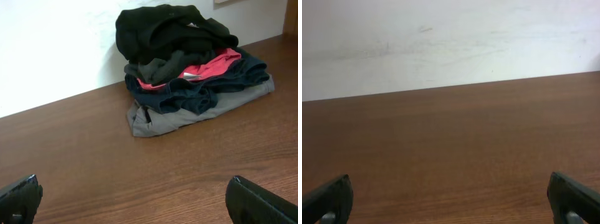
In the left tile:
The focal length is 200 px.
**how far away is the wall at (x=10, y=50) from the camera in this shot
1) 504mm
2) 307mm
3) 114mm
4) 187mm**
1)

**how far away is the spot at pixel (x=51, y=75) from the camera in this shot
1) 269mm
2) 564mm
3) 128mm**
2)

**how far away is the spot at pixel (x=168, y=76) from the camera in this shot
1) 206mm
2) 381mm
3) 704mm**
2)

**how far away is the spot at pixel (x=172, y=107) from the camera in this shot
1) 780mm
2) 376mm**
2)

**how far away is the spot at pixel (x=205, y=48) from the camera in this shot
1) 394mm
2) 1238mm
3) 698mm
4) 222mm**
1)

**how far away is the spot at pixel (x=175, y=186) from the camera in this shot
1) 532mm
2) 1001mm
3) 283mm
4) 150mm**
3)

